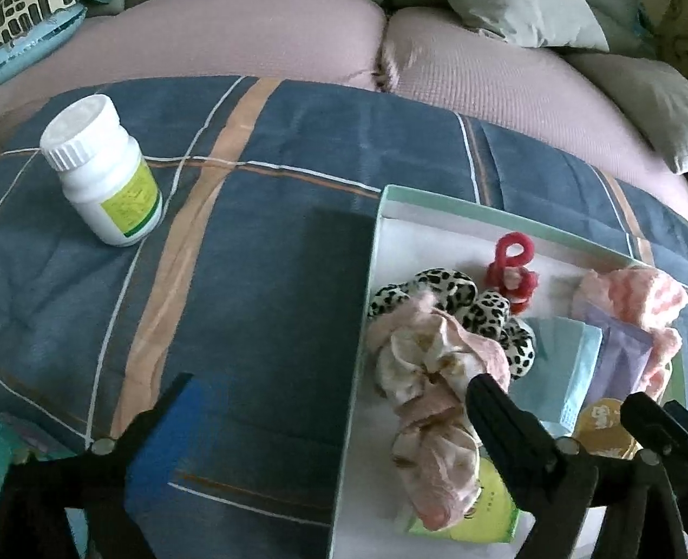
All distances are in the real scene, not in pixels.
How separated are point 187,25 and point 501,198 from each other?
53.5cm

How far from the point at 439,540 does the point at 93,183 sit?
270 mm

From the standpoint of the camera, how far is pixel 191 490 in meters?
0.131

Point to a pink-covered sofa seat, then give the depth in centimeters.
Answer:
[237,37], 35.9 centimeters

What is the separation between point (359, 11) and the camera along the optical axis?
0.503 metres

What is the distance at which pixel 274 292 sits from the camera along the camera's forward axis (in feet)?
0.610

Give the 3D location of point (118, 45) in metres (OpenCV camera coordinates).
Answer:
(-0.374, -0.398, 0.355)

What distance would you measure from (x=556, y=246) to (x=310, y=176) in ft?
0.622

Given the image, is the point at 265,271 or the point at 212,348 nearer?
the point at 212,348

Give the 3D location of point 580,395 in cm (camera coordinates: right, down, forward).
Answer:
(12.2, 5.9, 13.2)

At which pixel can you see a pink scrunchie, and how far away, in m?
(432, 399), 0.127 m

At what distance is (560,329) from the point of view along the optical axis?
6.40 inches

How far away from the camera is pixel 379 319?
14.9 cm

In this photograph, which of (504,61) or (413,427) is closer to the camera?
(413,427)

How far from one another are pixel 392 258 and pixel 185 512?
0.622 feet

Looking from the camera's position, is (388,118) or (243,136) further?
(388,118)

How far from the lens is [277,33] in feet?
1.222

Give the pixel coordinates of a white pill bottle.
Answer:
(102, 172)

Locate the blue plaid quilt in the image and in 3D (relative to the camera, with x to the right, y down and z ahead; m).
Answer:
(237, 258), at (-0.064, -0.012, 0.193)

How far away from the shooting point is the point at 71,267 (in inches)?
6.85

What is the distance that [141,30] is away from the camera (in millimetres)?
381
